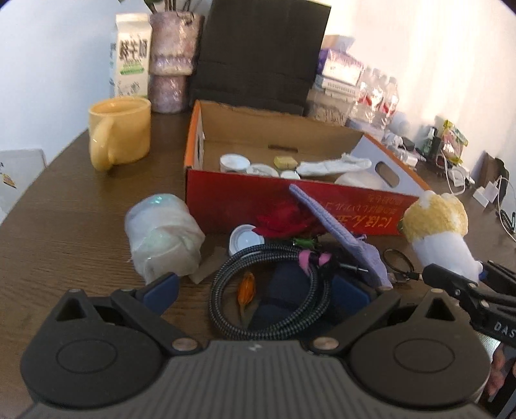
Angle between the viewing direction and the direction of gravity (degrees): 53°
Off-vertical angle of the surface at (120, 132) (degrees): 1°
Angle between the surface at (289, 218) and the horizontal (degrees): 50°
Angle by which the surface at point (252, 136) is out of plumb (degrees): 1°
